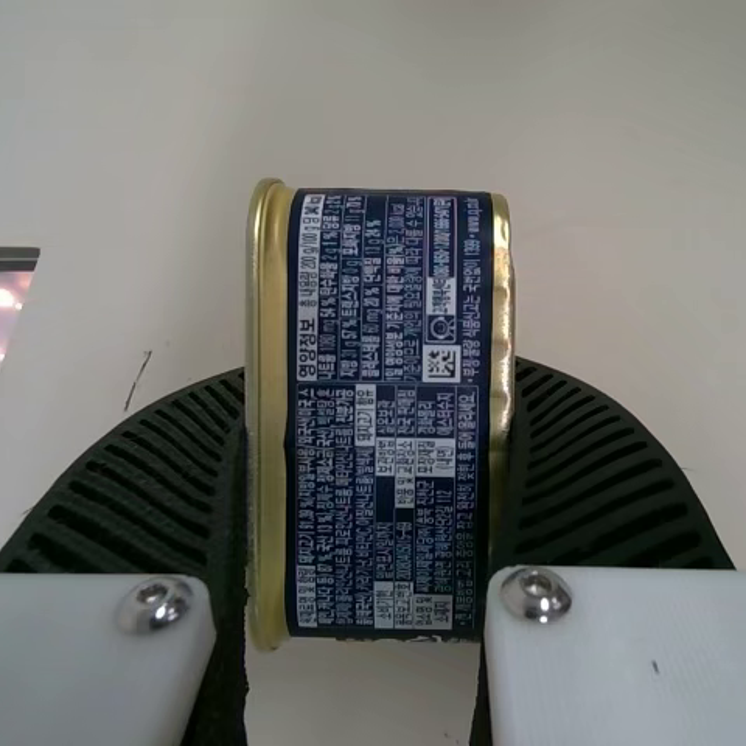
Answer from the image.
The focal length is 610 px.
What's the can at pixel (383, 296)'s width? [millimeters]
46 millimeters or so.
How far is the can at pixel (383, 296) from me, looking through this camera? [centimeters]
That's 10.6 centimeters.
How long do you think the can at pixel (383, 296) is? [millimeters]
About 79 millimeters, I think.
